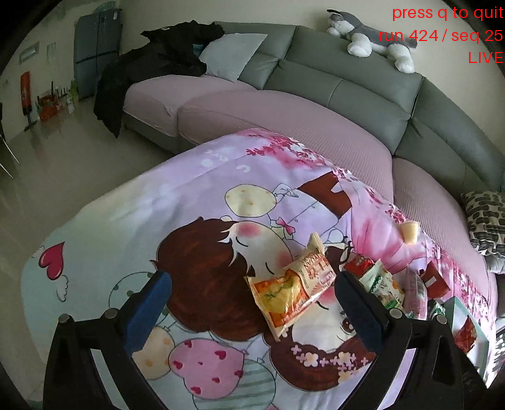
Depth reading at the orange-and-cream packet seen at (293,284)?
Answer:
Around 16 centimetres.
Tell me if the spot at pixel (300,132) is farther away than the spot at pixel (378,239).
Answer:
Yes.
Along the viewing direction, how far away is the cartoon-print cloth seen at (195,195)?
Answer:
Around 24 centimetres.
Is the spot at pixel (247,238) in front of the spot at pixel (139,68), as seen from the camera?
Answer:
Yes.
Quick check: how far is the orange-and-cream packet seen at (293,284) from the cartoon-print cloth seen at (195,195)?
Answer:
Around 16 centimetres.
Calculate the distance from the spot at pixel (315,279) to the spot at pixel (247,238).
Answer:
Around 9 centimetres.
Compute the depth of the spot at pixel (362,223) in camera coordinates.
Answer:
Around 27 centimetres.
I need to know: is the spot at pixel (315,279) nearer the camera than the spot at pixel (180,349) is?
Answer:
No.
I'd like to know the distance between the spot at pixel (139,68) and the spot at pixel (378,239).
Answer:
Around 132 centimetres.
